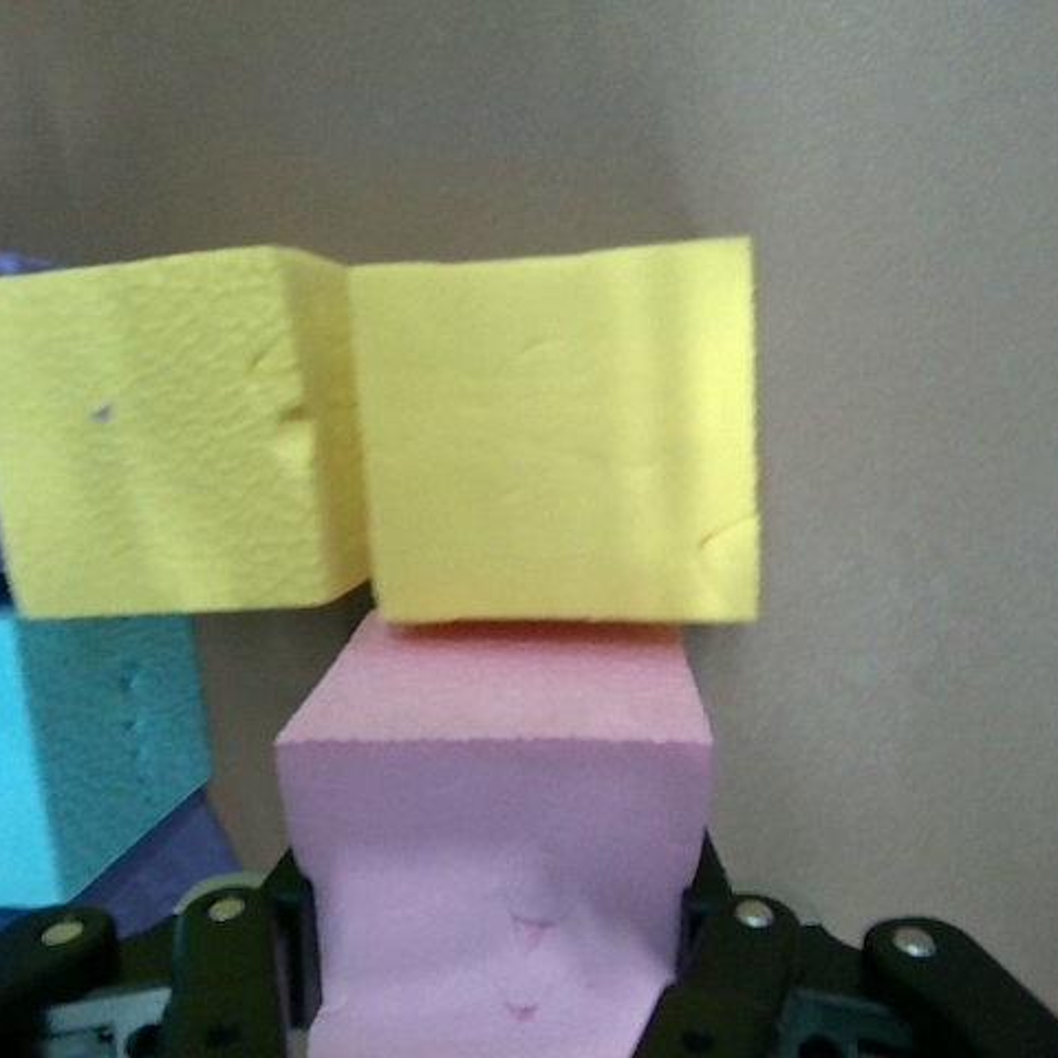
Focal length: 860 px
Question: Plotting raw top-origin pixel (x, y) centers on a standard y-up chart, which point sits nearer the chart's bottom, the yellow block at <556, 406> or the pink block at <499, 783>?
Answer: The yellow block

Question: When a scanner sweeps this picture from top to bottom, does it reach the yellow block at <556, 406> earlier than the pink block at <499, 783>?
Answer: Yes

